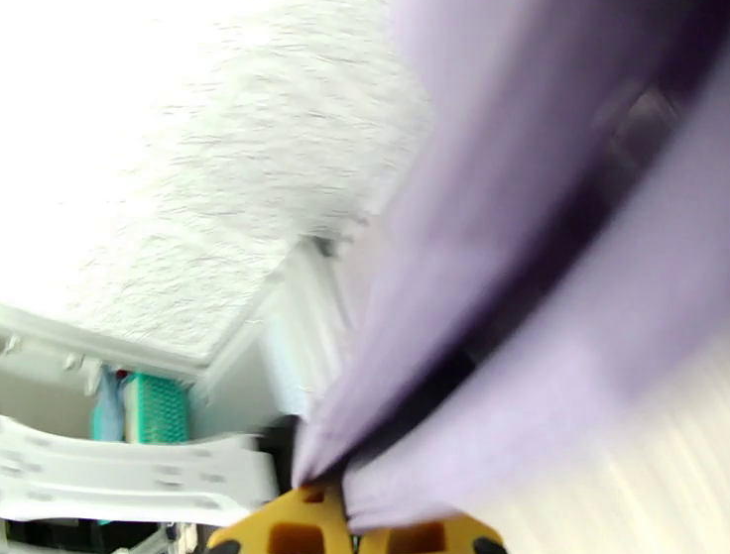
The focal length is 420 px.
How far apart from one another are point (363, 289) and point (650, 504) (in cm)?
35.5

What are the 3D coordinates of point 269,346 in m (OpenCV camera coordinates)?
(-0.125, 0.090, 0.532)

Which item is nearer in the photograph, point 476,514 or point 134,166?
point 476,514

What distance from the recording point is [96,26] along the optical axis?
0.262m

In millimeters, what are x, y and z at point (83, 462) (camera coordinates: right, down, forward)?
(-163, 106, 179)

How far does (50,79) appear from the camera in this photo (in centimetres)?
27.1

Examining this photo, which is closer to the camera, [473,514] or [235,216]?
[473,514]

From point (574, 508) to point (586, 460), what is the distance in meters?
0.039

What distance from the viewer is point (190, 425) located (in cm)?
61.4

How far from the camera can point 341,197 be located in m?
0.524

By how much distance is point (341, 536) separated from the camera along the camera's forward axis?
0.063m

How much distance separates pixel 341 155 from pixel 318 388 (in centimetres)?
27.0

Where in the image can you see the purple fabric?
(463, 227)

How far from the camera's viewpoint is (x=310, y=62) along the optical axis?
1.269 ft

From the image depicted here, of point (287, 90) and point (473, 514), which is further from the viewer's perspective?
point (287, 90)

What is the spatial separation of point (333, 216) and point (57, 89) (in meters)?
0.381

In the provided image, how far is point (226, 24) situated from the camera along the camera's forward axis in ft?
1.059

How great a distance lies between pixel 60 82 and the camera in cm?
28.0
